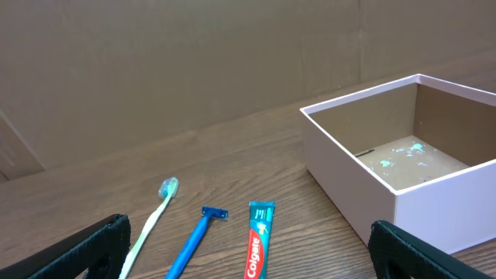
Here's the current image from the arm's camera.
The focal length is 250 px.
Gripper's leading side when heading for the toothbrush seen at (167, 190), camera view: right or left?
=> Left.
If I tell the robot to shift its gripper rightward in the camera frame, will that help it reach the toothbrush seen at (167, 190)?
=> No.
